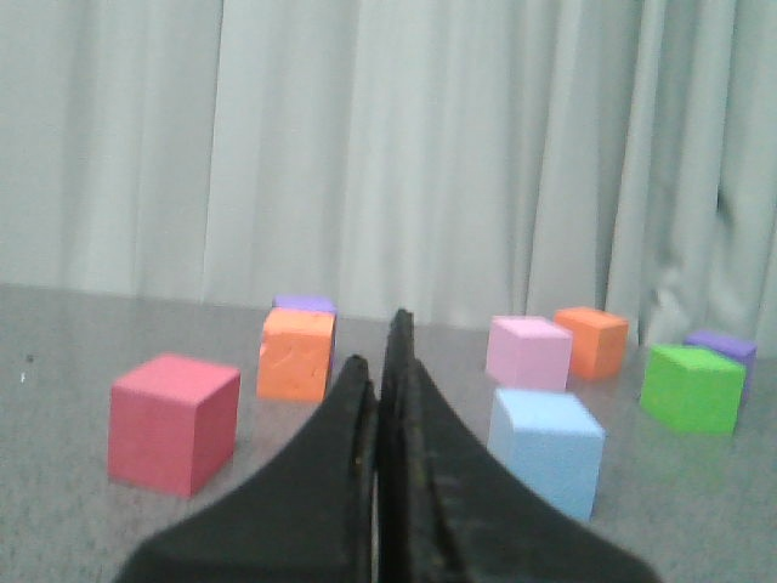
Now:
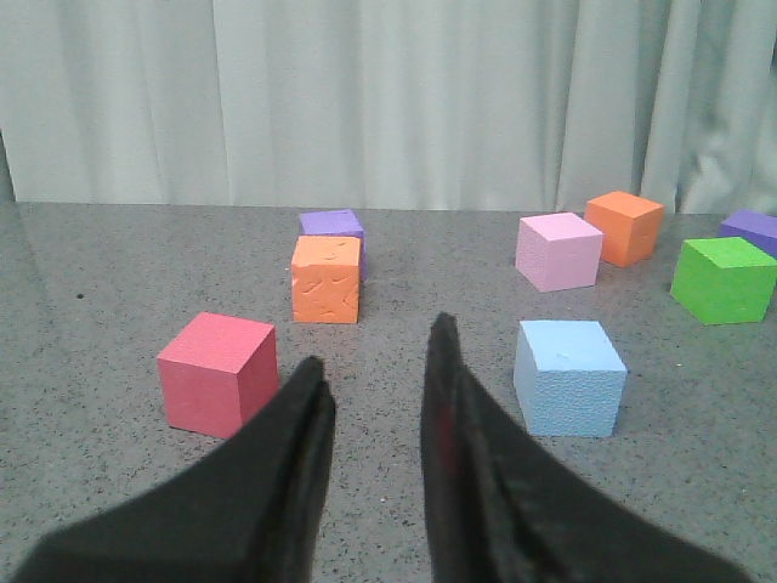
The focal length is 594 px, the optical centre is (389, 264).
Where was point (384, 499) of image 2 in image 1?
hidden
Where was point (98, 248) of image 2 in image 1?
[58, 322]
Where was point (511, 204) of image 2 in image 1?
[480, 324]
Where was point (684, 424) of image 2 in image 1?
[664, 515]
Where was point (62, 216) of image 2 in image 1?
[25, 295]
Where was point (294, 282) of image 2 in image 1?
[263, 351]
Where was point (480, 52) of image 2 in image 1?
[456, 177]
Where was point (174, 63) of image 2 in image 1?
[169, 160]
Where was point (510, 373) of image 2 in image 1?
hidden
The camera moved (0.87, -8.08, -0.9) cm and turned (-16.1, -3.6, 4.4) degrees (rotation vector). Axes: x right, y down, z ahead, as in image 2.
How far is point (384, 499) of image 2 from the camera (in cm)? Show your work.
Match in image 1: hidden, so can't triangulate
Depth ≈ 37.6 cm
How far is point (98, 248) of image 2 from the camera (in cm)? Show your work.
Match in image 1: (58, 322)
Lens distortion: small
Corrected for the turn = (58, 322) rotated by (16.1, 3.6, -4.4) degrees = (102, 178)
Parallax in y = 178 - 248 = -70 px
Pixels from centre = 178 - 264 = -86 px
Depth = (focal length * move down - pixels from centre * move ahead) / parallax = (594 * (-8.08) - (-86) * (-0.9)) / (-70) = (-4799.52 - 77.4) / (-70) = -4876.92 / (-70) = 69.7 cm
